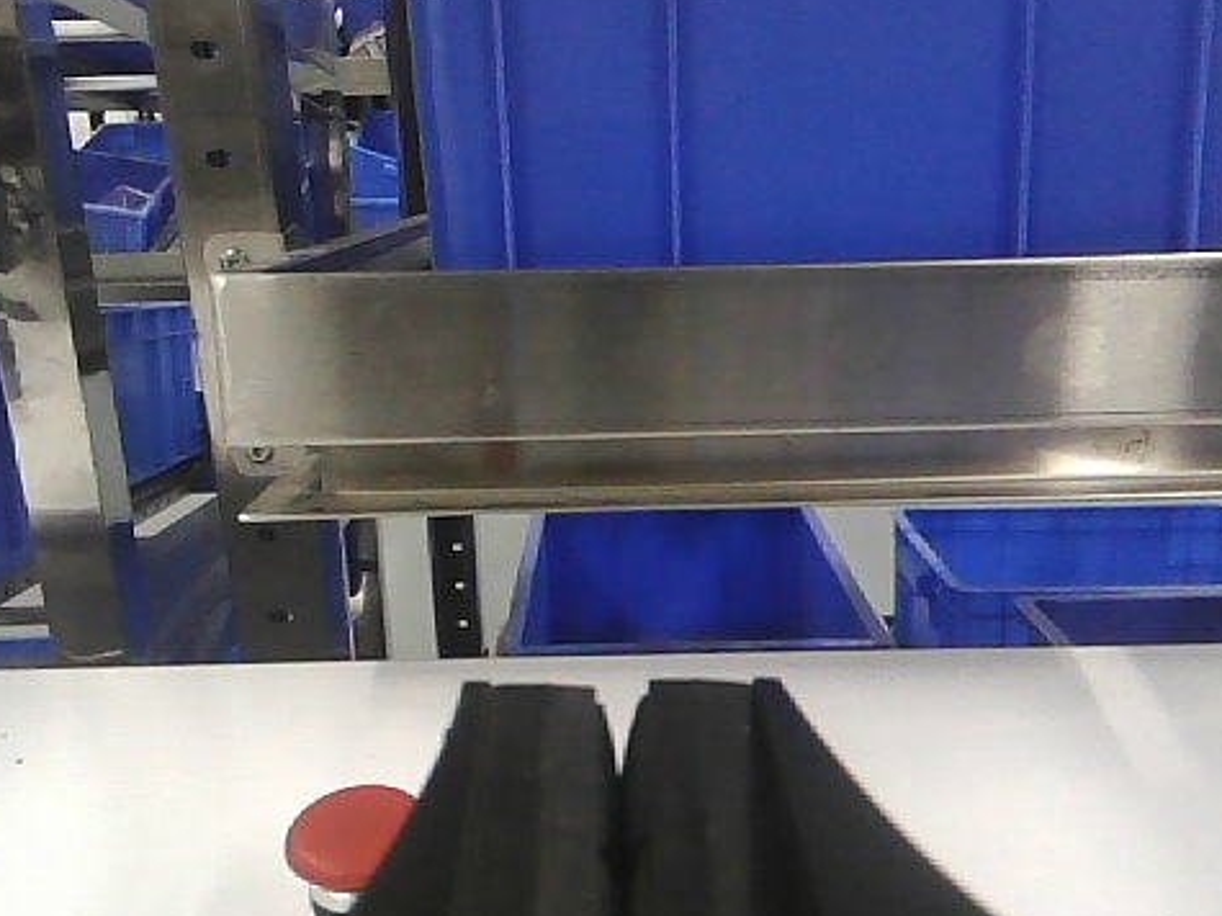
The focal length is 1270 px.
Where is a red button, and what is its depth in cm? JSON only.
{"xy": [346, 832], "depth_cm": 35.4}
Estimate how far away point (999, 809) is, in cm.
46.0
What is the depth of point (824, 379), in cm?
49.8
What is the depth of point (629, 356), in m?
0.497
